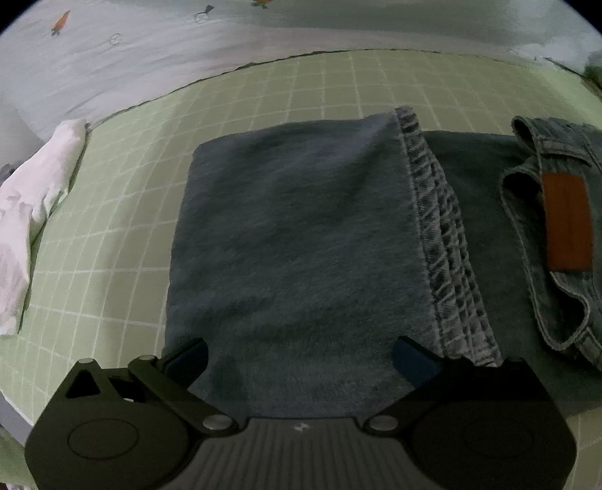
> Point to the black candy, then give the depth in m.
no black candy visible
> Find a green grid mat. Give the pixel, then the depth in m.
column 113, row 233, 0.24 m
